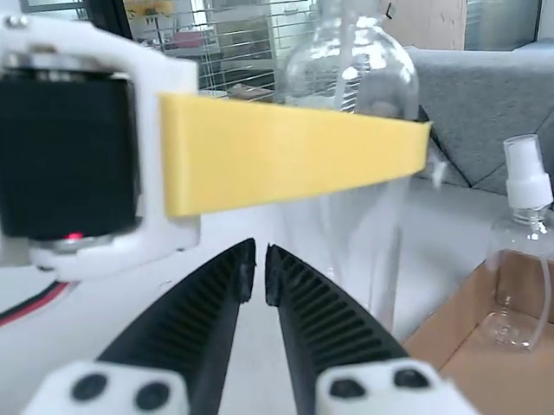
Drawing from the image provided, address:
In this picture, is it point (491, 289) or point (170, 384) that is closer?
point (170, 384)

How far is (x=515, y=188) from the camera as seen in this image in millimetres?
236

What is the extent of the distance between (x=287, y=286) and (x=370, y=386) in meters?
0.046

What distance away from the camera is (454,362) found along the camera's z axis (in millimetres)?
272

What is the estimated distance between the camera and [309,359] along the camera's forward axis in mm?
90

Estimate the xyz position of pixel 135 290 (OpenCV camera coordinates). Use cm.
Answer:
(-16.1, 8.9, 41.7)

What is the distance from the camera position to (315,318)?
10.2cm

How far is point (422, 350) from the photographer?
24.6 cm

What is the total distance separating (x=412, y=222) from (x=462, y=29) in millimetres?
1010

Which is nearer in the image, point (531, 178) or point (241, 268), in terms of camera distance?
point (241, 268)

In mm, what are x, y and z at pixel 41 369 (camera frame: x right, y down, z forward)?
(-207, 137, 328)

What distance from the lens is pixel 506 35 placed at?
144.8 cm

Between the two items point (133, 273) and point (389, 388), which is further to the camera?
point (133, 273)

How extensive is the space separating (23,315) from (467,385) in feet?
1.364

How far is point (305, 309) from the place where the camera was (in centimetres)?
10.6

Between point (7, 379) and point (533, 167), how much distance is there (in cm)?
42.3

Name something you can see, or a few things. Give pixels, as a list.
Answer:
- held bottle [357,225]

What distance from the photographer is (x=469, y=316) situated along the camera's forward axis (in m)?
0.282
